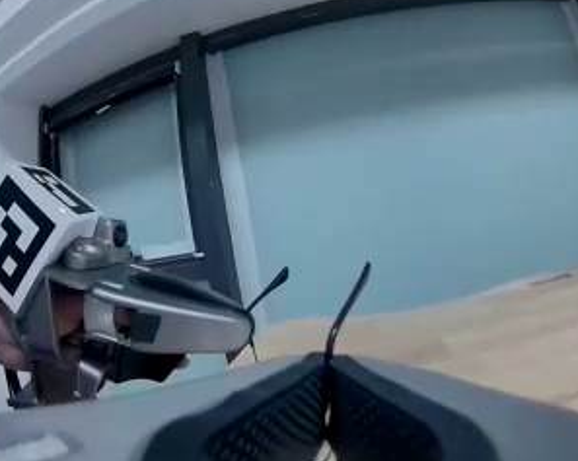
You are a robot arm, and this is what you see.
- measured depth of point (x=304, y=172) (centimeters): 101.7
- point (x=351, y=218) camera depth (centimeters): 98.8
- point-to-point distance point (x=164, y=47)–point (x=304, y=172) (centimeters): 77.3
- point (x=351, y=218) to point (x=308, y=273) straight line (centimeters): 24.3
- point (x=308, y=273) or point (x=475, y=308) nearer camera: point (x=475, y=308)
